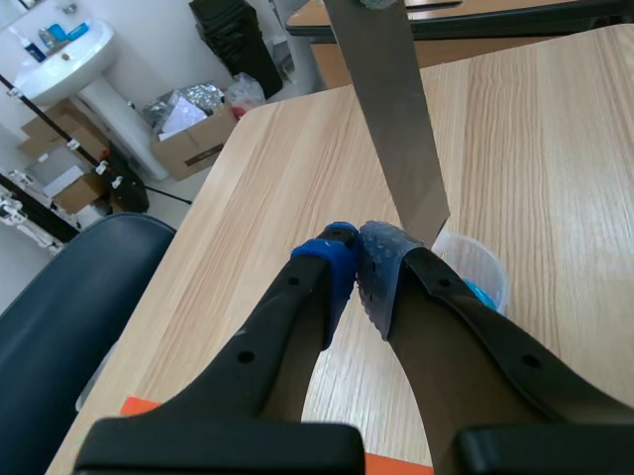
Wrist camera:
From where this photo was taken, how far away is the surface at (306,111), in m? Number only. 0.647
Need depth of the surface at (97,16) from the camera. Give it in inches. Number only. 77.1
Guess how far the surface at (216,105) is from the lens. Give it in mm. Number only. 2112
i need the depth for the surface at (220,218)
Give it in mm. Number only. 561
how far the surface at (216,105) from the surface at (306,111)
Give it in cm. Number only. 165.1
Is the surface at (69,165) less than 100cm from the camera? No
